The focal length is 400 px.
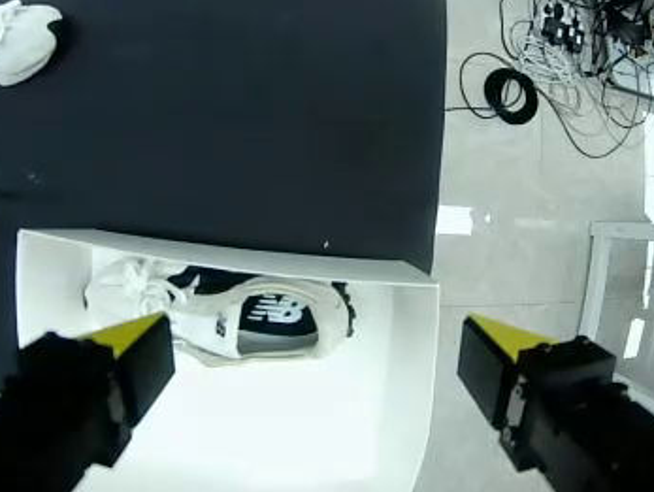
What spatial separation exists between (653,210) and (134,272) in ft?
5.866

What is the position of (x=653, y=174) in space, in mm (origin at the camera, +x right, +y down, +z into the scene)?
(1368, -227, 1225)

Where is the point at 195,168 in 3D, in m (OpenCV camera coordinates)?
(-0.148, -0.084, 0.424)

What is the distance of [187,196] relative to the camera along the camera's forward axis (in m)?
0.426

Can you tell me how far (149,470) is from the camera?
430 millimetres

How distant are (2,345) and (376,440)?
1.799 ft

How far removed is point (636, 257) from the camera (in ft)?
4.029

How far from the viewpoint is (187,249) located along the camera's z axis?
0.359 m

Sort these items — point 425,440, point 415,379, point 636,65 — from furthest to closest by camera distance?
1. point 636,65
2. point 415,379
3. point 425,440

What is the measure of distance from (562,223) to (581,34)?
28.11 inches

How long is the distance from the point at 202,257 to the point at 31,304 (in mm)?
193

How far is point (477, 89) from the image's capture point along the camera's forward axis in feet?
3.871

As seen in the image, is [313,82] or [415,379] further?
[313,82]

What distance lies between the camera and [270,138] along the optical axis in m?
0.423

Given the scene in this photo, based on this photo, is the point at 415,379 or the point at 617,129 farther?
the point at 617,129

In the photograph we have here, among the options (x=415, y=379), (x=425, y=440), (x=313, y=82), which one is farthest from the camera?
(x=313, y=82)

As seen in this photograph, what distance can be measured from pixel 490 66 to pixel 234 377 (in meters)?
1.241

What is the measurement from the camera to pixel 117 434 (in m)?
0.072

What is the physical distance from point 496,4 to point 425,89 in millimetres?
1107

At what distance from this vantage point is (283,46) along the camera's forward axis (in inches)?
16.26

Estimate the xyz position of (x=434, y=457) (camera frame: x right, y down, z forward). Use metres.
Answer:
(0.388, 0.782, 1.267)

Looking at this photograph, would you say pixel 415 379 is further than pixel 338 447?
No

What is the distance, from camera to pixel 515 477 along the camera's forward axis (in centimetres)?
129.4
